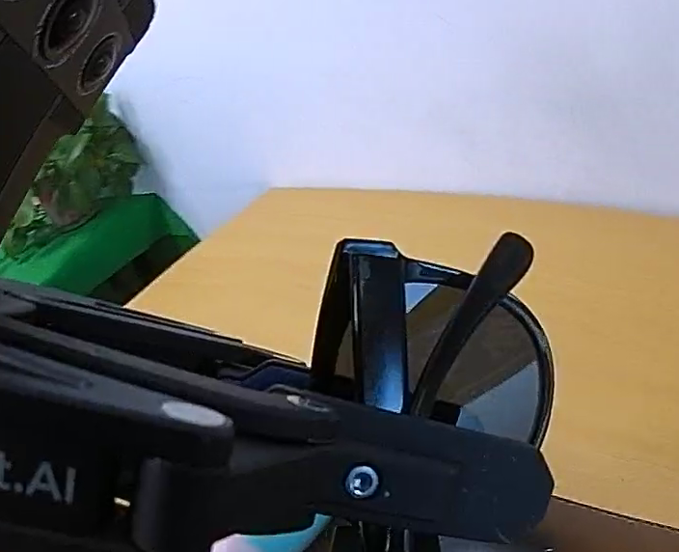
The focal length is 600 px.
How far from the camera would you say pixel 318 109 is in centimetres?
94.4

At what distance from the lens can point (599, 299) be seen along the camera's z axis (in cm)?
58.7

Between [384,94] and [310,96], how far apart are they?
142 mm

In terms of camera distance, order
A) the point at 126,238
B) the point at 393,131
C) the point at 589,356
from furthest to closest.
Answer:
1. the point at 126,238
2. the point at 393,131
3. the point at 589,356

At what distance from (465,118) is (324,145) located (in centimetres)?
27.4

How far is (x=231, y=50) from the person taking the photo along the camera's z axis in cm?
97.2

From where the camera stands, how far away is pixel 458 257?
732mm

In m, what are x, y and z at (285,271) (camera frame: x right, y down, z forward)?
(-0.075, -0.007, 0.836)

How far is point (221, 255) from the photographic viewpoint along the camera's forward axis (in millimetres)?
946

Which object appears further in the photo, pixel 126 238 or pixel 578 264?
pixel 126 238

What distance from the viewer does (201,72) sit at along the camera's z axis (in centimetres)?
105.0

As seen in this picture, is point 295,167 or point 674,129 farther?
point 295,167

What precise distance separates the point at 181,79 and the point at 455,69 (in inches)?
22.79

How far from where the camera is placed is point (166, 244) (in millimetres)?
1390

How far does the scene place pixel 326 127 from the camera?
37.79 inches

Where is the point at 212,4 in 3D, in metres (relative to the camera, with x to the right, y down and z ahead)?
(-0.220, -0.473, 0.932)

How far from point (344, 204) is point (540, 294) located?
1.379 ft
